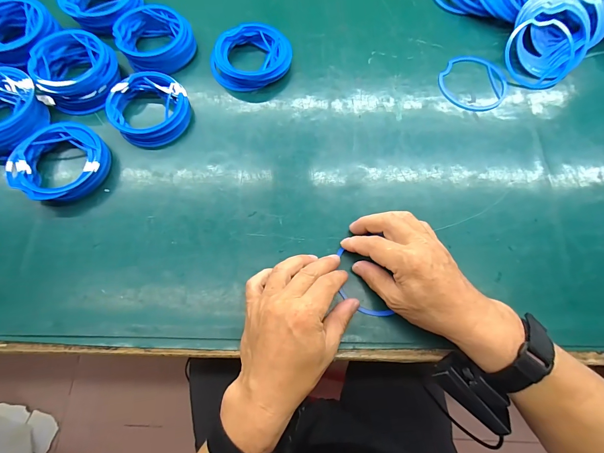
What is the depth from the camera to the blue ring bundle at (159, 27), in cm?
43.1
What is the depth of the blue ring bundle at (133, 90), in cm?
39.9
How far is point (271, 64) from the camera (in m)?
0.418
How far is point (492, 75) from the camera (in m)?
0.428
